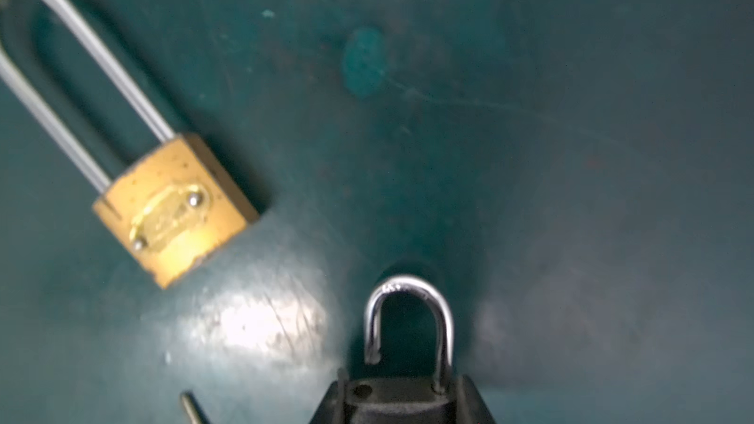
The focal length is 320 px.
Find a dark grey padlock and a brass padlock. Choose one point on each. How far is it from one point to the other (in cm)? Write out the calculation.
Dark grey padlock: at (401, 411), depth ≈ 8.2 cm
Brass padlock: at (173, 209), depth ≈ 7.9 cm
Difference in the image plane ≈ 7.5 cm
Depth difference = 8.2 − 7.9 = 0.3 cm
Total distance = √(difference in the image plane² + depth difference²) = √(7.5² + 0.3²) = 7.5 cm
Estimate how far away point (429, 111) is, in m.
0.086
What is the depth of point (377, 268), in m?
0.095
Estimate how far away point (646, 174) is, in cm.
9.1
